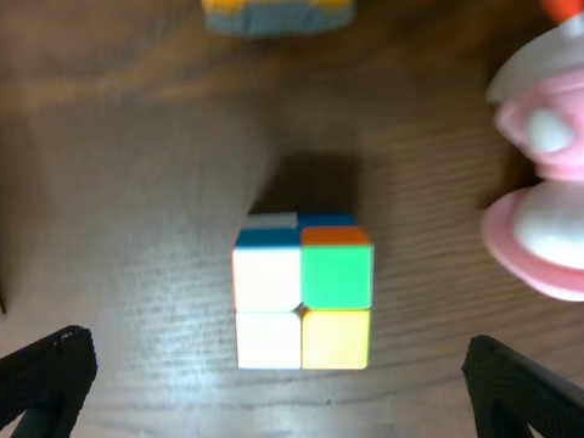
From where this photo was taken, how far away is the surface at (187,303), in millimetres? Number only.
199
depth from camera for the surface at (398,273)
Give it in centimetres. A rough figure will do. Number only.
19
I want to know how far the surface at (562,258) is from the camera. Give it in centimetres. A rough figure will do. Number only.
15
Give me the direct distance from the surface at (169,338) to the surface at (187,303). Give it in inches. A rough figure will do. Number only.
1
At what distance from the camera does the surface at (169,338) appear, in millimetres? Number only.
203
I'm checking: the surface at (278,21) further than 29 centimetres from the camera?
no
